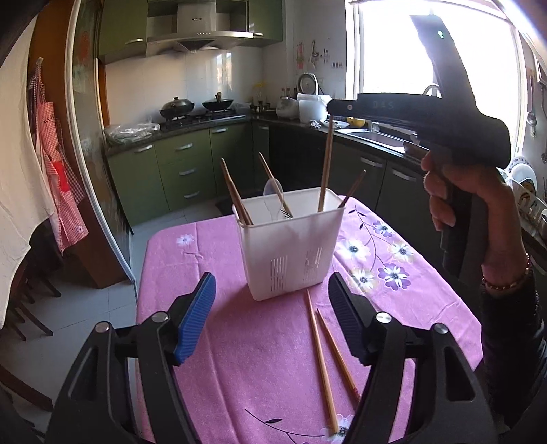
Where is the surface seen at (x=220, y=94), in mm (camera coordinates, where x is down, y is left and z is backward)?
(-1085, 427, -1490)

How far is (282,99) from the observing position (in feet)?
4.833

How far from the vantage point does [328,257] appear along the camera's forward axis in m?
0.313

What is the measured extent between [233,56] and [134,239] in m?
2.098

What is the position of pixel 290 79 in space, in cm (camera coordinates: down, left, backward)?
(-142.9, -19.0, -172.3)

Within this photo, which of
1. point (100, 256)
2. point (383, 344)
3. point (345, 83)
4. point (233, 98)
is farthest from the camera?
point (233, 98)

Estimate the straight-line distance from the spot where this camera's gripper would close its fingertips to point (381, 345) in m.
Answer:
0.080

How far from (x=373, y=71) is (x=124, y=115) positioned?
7.265 ft

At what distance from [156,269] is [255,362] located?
271mm

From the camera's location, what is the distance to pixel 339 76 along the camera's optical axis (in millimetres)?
1363

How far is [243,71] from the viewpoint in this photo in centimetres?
187.8

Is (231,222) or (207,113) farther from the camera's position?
(207,113)

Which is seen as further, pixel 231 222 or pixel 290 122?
pixel 290 122

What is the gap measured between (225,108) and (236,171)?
2.098 feet

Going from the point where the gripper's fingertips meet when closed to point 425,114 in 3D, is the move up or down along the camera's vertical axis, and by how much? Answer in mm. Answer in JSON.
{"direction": "up", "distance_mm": 100}

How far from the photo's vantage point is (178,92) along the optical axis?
5.298 feet

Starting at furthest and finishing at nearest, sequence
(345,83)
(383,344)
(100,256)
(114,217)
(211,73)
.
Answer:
1. (211,73)
2. (345,83)
3. (114,217)
4. (100,256)
5. (383,344)

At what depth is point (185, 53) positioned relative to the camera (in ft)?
4.686

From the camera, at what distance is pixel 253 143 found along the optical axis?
1797 mm

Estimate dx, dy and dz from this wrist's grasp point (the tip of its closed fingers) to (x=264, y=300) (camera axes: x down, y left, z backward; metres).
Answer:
(0.090, 0.010, -0.198)

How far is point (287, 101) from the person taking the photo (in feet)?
4.684

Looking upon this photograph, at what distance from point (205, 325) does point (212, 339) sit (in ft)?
0.088

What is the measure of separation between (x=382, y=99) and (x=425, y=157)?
0.061 meters

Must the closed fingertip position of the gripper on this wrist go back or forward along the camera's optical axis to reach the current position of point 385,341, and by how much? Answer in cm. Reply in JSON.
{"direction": "back", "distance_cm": 6.6}

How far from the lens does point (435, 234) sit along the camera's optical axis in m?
0.724

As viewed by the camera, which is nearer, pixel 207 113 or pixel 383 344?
pixel 383 344

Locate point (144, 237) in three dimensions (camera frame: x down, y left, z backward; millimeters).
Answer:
(114, 1085, -1572)
